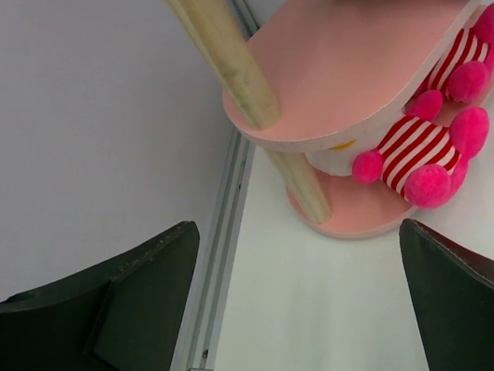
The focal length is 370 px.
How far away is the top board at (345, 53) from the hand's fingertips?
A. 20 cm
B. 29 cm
A
